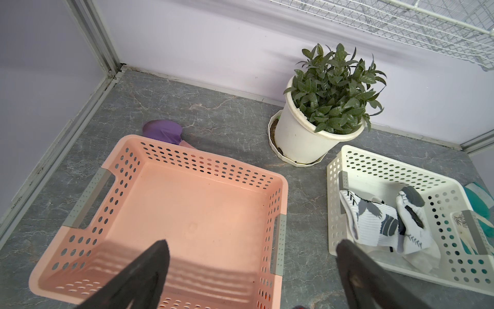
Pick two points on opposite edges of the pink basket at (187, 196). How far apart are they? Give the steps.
True size ≈ 30.3 cm
Edges: (67, 217), (284, 229)
Apparent size = √((284 - 67)² + (229 - 217)²) = 217 px
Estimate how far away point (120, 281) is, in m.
0.065
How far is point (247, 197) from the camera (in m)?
0.368
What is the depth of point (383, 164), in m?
0.403
